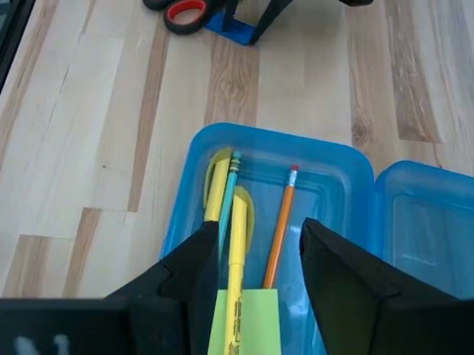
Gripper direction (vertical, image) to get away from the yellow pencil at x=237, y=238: up.
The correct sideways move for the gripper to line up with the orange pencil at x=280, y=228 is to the right.
